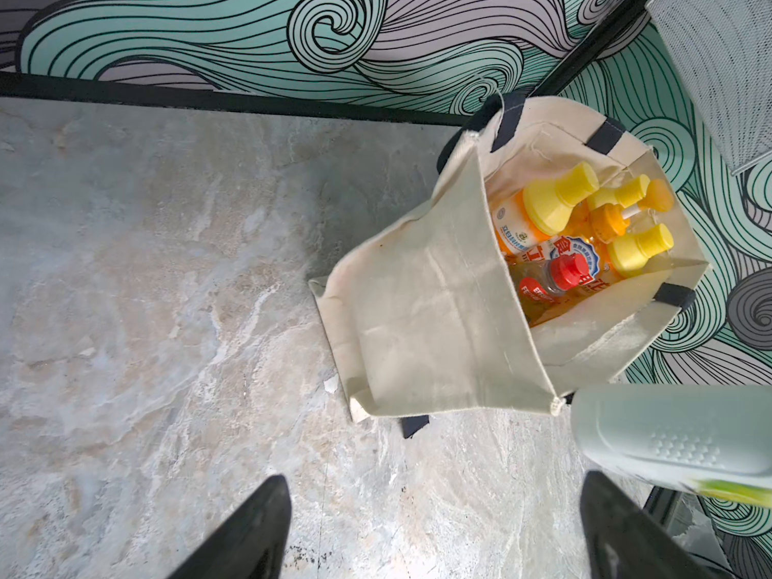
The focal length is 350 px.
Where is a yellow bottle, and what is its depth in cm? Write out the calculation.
Pixel: (531, 216)
Endpoints: (532, 182), (559, 233)
Apparent size = √((559 − 532)² + (233 − 182)²) = 58 px
Actual size ≈ 5.3 cm
Distance from the camera = focal length × actual size / apparent size = 350 × 5.3 / 58 = 32.0 cm
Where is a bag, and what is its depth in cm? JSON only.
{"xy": [432, 340], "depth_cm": 24.5}
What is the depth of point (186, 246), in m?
0.324
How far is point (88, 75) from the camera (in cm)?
33.4
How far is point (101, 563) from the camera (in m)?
0.235
